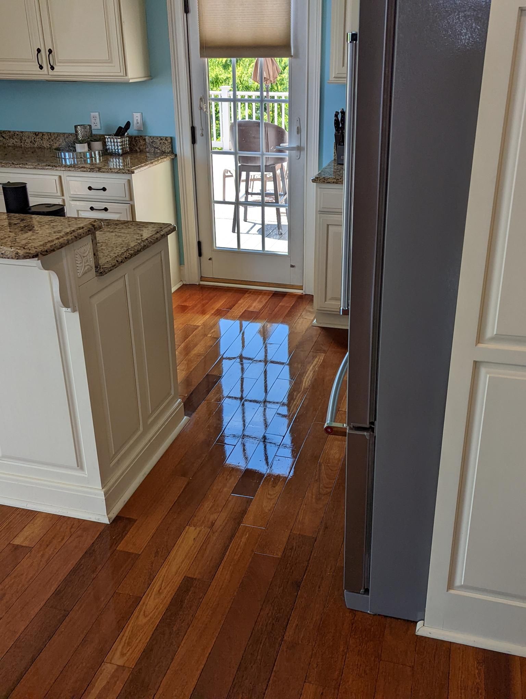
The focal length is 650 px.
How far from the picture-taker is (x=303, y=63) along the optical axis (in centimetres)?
406

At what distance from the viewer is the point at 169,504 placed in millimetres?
2555

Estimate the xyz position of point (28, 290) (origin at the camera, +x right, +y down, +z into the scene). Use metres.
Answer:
(-0.77, -0.19, 2.15)

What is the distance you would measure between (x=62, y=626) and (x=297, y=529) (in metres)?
0.86

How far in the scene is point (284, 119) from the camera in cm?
425

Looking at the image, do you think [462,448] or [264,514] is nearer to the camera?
[462,448]

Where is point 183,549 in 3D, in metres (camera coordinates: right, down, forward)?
(-0.28, 0.71, 2.32)

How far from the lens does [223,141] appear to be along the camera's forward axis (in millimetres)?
4406

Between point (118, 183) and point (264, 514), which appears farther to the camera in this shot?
point (118, 183)

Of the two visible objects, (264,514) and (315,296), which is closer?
(264,514)

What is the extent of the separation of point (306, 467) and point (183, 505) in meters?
0.55

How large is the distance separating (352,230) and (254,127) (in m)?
2.96

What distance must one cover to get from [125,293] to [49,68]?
2.42 m

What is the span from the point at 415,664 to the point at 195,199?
3.48 m

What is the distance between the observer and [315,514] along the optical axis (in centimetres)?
248

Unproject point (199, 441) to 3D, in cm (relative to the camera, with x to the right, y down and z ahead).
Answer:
(-29, 42, 295)

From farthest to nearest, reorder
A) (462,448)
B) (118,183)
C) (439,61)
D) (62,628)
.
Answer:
(118,183)
(62,628)
(462,448)
(439,61)

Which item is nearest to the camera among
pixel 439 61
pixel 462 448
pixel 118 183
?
pixel 439 61

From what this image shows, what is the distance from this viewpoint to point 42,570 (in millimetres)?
2240

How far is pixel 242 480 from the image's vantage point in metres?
2.69

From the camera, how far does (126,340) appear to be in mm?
2506

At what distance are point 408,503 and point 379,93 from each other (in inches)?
42.7

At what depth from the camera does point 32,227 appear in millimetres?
2066
